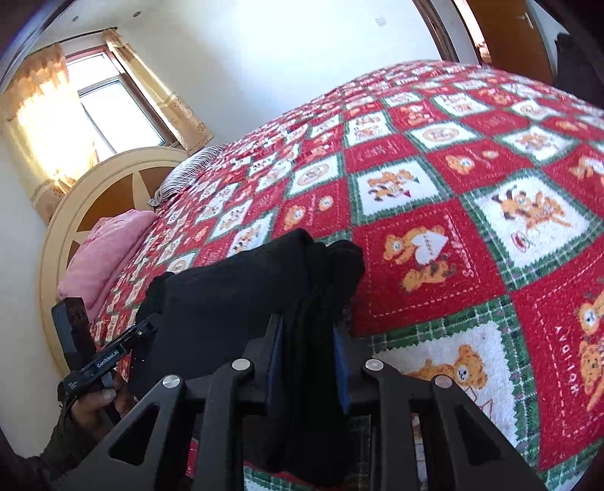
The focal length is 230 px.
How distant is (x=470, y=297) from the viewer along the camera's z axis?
102 millimetres

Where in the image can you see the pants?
(234,302)

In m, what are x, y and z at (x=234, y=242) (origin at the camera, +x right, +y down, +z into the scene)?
(-0.096, -0.024, 0.311)

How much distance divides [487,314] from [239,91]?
2561 millimetres

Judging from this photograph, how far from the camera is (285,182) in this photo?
35.9 centimetres

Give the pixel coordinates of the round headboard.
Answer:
(102, 189)

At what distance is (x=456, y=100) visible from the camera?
11.39 inches

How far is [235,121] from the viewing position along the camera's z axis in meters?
2.065

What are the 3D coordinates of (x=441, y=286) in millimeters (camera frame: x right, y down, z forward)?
(80, 15, 118)

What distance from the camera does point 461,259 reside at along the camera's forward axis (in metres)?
0.120

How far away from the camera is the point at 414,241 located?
0.495 ft

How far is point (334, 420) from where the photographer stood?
94 mm

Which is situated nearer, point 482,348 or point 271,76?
point 482,348

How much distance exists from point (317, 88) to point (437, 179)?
2256 millimetres

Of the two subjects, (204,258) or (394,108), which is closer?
(204,258)

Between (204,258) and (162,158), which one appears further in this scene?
(162,158)

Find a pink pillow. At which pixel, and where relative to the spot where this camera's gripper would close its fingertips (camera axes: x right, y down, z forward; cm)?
[110, 253], offset (-75.8, -6.1, 53.8)

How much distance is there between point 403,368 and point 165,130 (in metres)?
2.300

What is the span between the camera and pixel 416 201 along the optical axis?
175 millimetres

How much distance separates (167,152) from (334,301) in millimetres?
1917
